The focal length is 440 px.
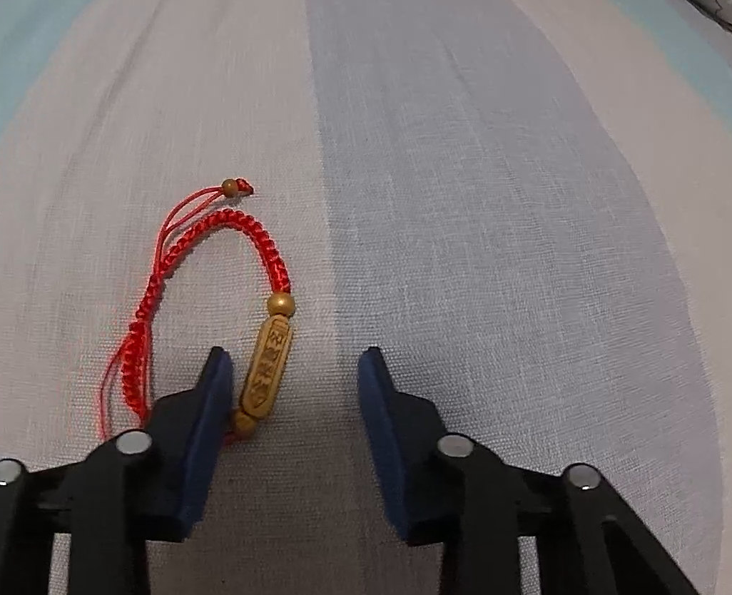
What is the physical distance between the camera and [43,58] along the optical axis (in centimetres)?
16.2

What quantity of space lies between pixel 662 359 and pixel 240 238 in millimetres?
161

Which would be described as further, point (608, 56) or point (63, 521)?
point (608, 56)

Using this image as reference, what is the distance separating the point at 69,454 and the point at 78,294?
0.165ft

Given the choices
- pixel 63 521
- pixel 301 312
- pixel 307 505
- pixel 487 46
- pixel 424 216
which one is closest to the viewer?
pixel 63 521

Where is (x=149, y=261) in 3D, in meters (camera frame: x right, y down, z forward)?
(-0.067, -0.010, 0.124)

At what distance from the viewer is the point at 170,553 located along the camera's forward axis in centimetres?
9.4

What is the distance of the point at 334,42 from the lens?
0.186 metres

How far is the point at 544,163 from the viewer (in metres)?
0.169

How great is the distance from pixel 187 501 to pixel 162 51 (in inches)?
7.76

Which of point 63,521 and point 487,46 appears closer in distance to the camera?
point 63,521

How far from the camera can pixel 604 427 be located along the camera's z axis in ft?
0.418

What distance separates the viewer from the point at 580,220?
15.9 cm

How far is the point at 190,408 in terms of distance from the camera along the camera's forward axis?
0.087 m

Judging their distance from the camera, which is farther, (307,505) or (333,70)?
(333,70)

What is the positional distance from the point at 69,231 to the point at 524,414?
160 mm

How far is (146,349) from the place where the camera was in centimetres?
11.2

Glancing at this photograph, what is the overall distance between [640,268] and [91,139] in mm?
228

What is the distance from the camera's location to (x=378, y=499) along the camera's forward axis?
0.359ft

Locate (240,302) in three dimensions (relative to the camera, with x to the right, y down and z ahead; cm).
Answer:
(-3.6, 0.2, 12.4)

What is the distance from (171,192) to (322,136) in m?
0.060

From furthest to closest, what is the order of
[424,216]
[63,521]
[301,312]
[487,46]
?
[487,46] > [424,216] > [301,312] > [63,521]

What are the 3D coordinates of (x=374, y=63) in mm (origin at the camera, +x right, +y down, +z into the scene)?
(7, -106, 182)
